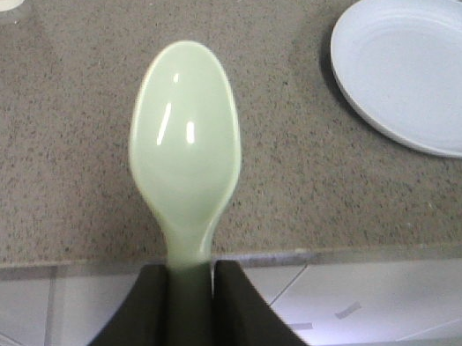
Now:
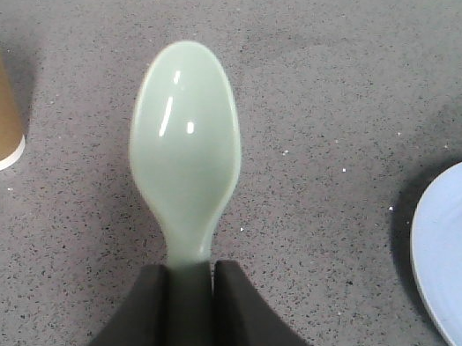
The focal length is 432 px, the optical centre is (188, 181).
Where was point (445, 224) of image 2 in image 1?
[361, 40]
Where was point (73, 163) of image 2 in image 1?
[67, 6]
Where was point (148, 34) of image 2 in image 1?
out of view
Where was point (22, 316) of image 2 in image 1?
[30, 100]
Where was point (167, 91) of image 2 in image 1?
moved
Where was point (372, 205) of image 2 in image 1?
[306, 34]
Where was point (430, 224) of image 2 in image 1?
[348, 38]
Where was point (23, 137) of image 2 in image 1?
out of view
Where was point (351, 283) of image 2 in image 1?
[286, 82]
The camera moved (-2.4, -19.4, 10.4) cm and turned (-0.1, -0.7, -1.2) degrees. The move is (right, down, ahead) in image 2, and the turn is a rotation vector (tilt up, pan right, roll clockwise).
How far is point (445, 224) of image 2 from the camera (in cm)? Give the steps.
In image 1: (361, 40)
Lens distortion: small
Without the rotation = (361, 40) rotated by (0.1, 0.7, 1.2) degrees = (370, 42)
Shift in y = 42 - 224 = -182 px
Pixels from centre = 42 - 181 = -139 px
Depth = (focal length * move down - pixels from centre * move ahead) / shift = (432 * (-19.4) - (-139) * 10.4) / (-182) = (-8380.8 - (-1445.6)) / (-182) = -6935.2 / (-182) = 38.1 cm
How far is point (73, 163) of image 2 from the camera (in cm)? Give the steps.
In image 1: (67, 6)
Lens distortion: small
Without the rotation = (67, 6) rotated by (0.1, 0.7, 1.2) degrees = (76, 3)
Shift in y = 3 - 163 = -160 px
Pixels from centre = 3 - 181 = -178 px
Depth = (focal length * move down - pixels from centre * move ahead) / shift = (432 * (-19.4) - (-178) * 10.4) / (-160) = (-8380.8 - (-1851.2)) / (-160) = -6529.6 / (-160) = 40.8 cm
